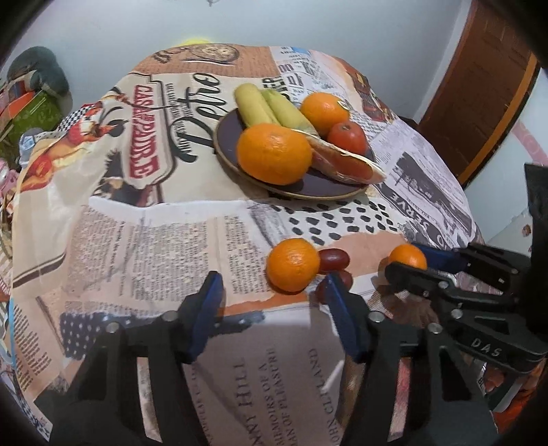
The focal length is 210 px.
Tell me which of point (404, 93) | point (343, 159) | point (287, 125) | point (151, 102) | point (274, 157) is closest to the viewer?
point (274, 157)

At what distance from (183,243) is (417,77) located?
2216mm

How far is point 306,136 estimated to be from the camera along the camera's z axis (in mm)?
181

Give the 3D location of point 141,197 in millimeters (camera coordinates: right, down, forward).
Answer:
(-130, -23, 176)

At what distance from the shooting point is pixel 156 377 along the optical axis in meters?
0.043

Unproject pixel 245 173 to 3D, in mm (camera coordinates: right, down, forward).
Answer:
(-26, -43, 182)

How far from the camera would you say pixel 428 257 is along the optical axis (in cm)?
14.0

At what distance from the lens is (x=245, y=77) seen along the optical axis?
1.189ft

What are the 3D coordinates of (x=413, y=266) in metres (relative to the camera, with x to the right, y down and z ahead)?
(0.102, 0.033, 0.129)

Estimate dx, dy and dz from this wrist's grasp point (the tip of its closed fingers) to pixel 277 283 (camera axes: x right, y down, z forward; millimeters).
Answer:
(2, 6, 5)

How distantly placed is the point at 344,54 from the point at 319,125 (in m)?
1.405

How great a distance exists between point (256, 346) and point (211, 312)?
0.047 meters

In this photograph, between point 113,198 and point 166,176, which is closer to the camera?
point 113,198

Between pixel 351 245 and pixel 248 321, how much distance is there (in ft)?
0.352

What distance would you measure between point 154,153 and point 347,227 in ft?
0.728

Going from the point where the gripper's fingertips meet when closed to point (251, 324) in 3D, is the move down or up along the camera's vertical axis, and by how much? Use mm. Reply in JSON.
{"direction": "down", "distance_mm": 33}

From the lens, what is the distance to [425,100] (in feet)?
4.817

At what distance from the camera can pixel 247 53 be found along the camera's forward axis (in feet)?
1.364

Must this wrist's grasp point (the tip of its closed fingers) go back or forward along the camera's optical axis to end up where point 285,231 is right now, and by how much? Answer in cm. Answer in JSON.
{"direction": "forward", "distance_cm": 4.5}

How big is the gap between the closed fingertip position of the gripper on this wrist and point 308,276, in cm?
2.2

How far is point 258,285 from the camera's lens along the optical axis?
0.147m

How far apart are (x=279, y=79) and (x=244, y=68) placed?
0.102 metres

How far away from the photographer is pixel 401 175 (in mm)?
260

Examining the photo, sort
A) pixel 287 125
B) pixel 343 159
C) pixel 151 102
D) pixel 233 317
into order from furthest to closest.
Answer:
1. pixel 151 102
2. pixel 287 125
3. pixel 343 159
4. pixel 233 317

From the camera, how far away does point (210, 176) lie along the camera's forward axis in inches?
7.75

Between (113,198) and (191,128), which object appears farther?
(191,128)
